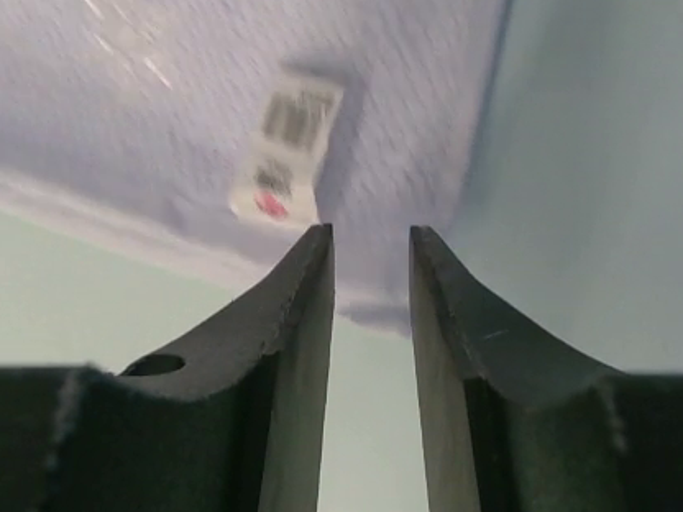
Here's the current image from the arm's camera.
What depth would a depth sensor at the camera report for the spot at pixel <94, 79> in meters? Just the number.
0.228
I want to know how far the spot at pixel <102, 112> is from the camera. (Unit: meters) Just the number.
0.230
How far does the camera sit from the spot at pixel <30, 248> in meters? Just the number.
0.266
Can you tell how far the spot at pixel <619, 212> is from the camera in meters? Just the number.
0.168
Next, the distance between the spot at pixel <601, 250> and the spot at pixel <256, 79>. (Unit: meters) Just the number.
0.115
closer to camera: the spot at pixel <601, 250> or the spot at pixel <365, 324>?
spot at pixel <601, 250>
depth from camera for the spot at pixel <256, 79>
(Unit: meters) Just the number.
0.201
